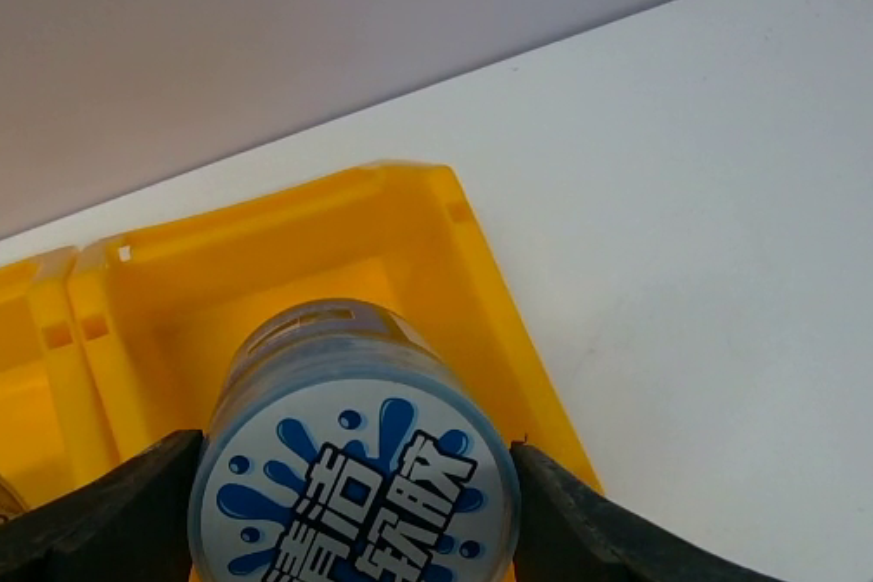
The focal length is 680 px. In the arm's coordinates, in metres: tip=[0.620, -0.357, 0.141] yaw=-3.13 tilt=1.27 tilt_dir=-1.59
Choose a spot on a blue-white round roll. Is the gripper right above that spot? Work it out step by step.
Blue-white round roll: at (355, 539)
Where the gripper would land: (355, 456)
Error right in the image ≈ 0.000 m
Error up in the image ≈ -0.021 m
Image right, in the arm's axes = (cos(yaw), sin(yaw)) = (cos(-3.13), sin(-3.13)) = (-1.000, -0.012)
Image up, in the arm's axes = (-sin(yaw), cos(yaw)) = (0.012, -1.000)
Move = error right × image right + error up × image up = 0.000 × (-1.000, -0.012) + (-0.021) × (0.012, -1.000) = (0.000, 0.021) m
Target = tip + move = (0.620, -0.357) + (0.000, 0.021) = (0.620, -0.336) m
Length of the move = √(0.000² + 0.021²) = 0.021 m
Lined up (within 0.02 m)? 0.021 ≥ 0.02, so no
